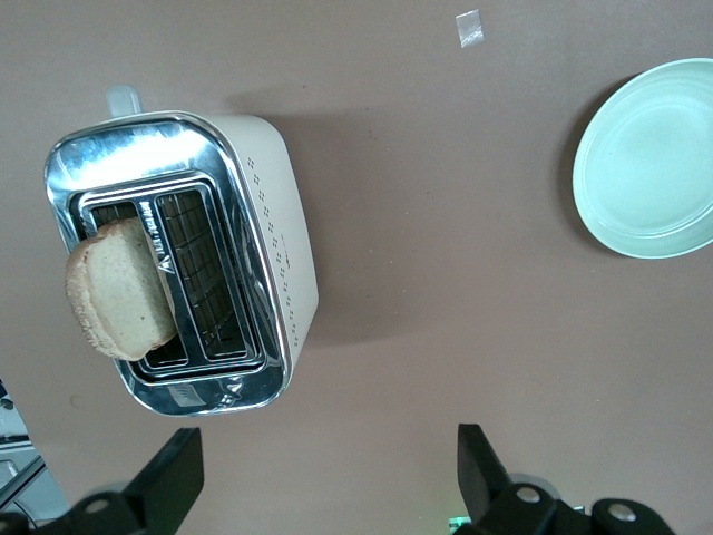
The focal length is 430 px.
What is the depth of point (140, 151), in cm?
30.2
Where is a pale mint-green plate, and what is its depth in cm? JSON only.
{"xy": [652, 157], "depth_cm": 45.6}
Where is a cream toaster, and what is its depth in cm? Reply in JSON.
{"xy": [269, 244], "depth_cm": 34.0}
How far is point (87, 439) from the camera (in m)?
0.633
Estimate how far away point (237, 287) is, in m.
0.336
